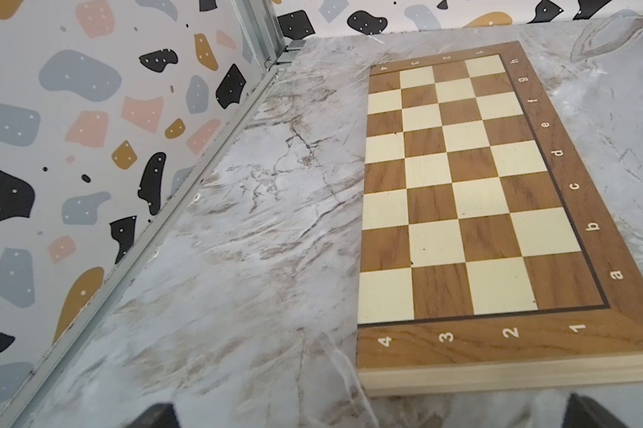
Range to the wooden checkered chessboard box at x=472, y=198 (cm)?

21.0

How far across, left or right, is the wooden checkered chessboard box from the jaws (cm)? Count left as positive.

-5.4

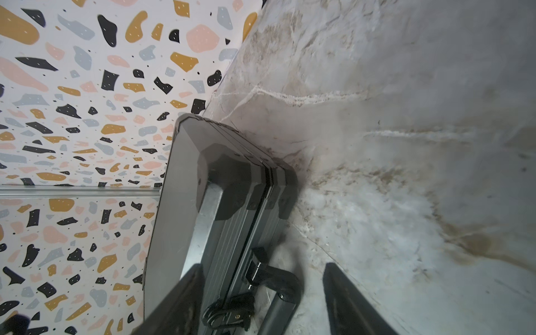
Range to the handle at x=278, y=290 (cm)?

19.0

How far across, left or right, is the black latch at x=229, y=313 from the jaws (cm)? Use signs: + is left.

+3.8

